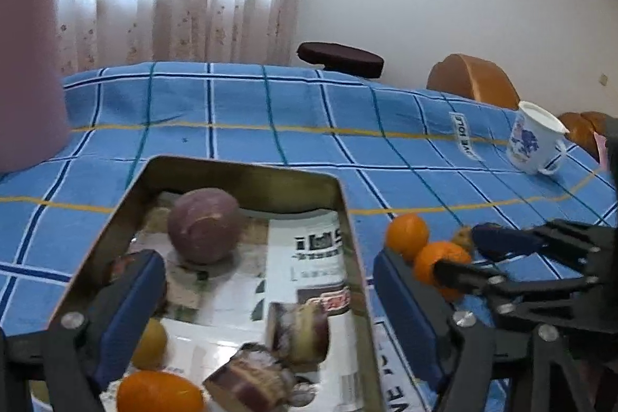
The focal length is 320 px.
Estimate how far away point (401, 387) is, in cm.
14.1
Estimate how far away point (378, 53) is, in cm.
237.9
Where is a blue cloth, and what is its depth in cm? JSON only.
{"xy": [8, 240], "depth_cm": 18.9}
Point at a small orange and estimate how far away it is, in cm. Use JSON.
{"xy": [407, 235], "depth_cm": 22.4}
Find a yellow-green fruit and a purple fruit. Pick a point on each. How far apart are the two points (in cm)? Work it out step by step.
Yellow-green fruit: pixel (149, 354), depth ≈ 13.8 cm
Purple fruit: pixel (204, 221), depth ≈ 18.8 cm
Gap across the image ≈ 6.8 cm
Depth gap = 18.8 - 13.8 = 5.0 cm
Straight-line distance = √(gap across the image² + depth gap²) = √(6.8² + 5.0²) = 8.4 cm
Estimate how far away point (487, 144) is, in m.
0.457
